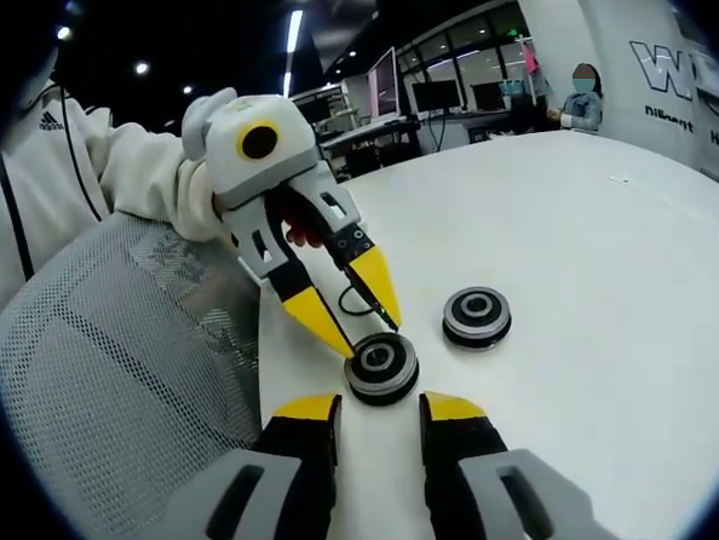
**Question:** So how far away from us is the surface at (419, 67) in this picture in mm?
**Answer:** roughly 3436 mm

**Question:** So how far away from us is the surface at (510, 219) in this picture in mm?
**Answer:** roughly 245 mm

**Question:** So how far away from us is the surface at (265, 102) in this picture in mm?
**Answer:** roughly 122 mm

**Question:** So how far away from us is the surface at (256, 184) in this picture in mm?
**Answer:** roughly 155 mm

**Question:** So how far away from us is the surface at (383, 435) in this picture in mm?
**Answer:** roughly 113 mm

**Question:** So how far away from us is the surface at (338, 79) in this picture in mm?
**Answer:** roughly 4122 mm

